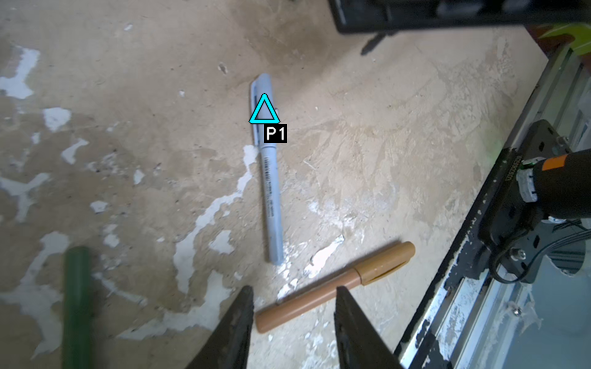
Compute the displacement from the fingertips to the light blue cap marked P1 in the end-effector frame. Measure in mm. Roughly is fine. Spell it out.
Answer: Left twenty-one millimetres, up sixty-four millimetres, forward one hundred six millimetres.
